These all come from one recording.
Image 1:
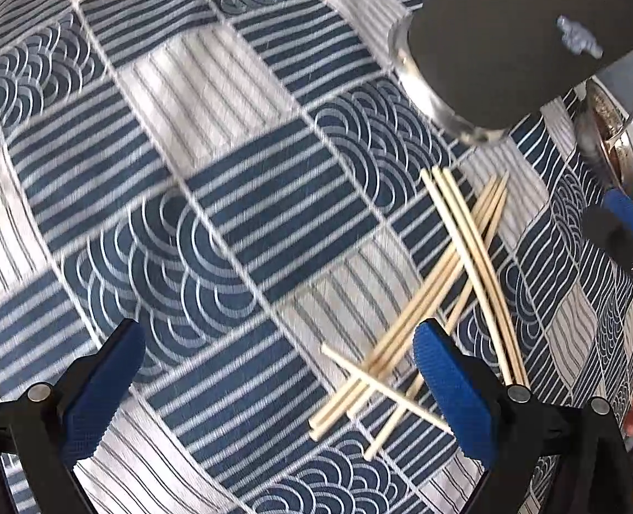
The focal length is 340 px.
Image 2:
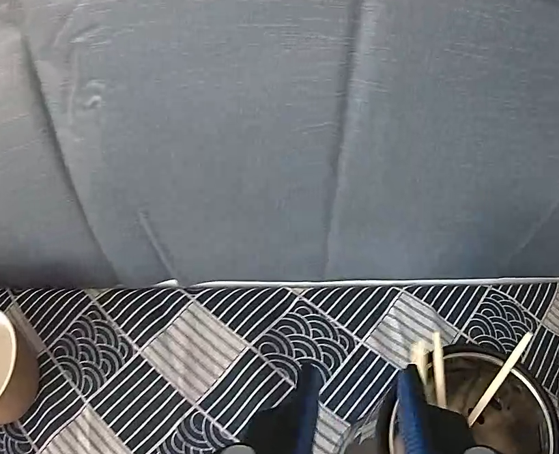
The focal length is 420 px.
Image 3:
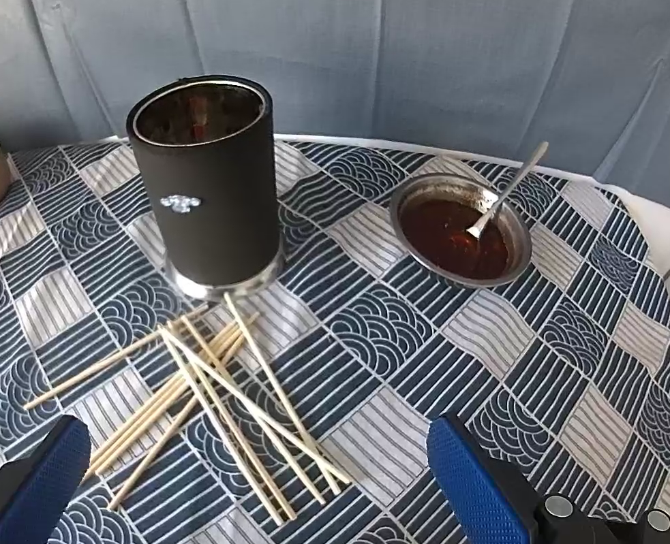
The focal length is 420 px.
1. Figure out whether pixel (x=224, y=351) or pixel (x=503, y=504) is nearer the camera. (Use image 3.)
pixel (x=503, y=504)
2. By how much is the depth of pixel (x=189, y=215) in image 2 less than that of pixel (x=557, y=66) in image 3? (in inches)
2.5 inches
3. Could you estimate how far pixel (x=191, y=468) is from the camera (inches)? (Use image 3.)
approximately 10.5 inches
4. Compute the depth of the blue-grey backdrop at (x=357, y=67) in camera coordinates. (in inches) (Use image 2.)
approximately 9.0 inches
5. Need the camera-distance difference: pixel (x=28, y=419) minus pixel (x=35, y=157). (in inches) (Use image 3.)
approximately -8.3 inches
